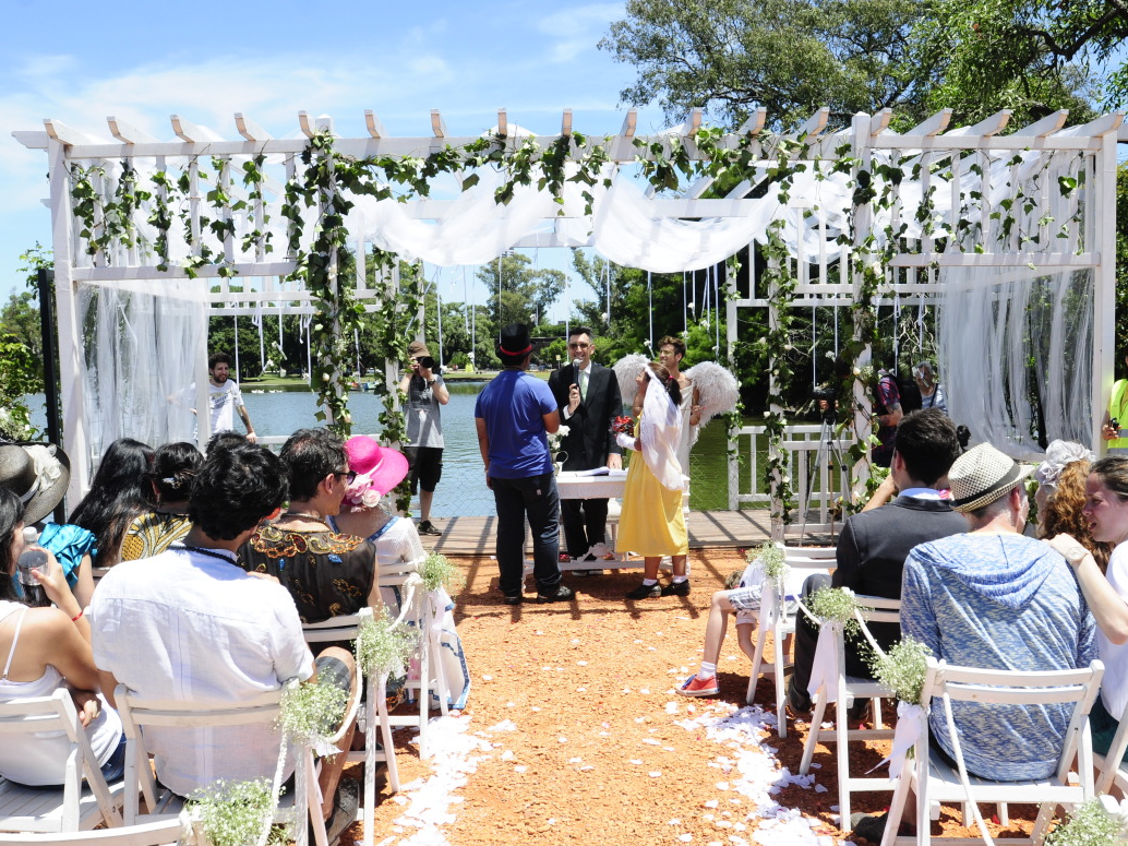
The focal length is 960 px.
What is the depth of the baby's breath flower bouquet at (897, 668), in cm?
258.2
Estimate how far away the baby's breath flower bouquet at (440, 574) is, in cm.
400.8
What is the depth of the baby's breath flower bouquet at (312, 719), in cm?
241.4
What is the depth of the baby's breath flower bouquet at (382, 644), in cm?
305.1
